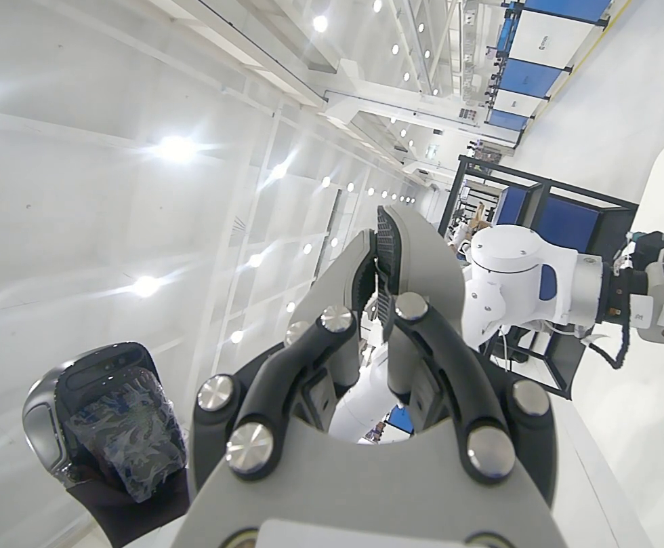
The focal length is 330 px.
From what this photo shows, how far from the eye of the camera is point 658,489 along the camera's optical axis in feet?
1.308

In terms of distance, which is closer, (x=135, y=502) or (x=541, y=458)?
(x=541, y=458)

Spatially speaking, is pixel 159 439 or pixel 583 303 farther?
pixel 159 439

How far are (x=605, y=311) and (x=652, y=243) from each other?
0.130 m

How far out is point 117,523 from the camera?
0.485 meters

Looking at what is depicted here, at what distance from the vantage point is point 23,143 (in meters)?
2.289

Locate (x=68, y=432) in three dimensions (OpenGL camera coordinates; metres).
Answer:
(-0.353, -0.213, -0.471)

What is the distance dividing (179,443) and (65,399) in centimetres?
17.3

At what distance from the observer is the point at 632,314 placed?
0.921ft

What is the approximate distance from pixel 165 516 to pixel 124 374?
20.5 centimetres

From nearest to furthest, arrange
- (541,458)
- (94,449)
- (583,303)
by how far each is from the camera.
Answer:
1. (541,458)
2. (583,303)
3. (94,449)

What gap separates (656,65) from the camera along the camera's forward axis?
189.1 centimetres

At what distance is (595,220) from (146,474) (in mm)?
1844

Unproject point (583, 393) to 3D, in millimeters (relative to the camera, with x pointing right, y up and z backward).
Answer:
(539, -258, -661)

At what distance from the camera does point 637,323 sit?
0.281 metres

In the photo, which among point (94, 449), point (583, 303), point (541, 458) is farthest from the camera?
point (94, 449)

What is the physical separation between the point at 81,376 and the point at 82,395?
26 millimetres

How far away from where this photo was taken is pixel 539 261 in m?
0.322

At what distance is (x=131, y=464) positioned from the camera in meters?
0.485

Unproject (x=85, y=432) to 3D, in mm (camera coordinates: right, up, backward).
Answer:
(-330, -214, -474)

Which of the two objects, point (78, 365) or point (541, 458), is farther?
point (78, 365)

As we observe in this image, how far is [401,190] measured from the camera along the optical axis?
6.709m

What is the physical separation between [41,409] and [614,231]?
177.1 centimetres
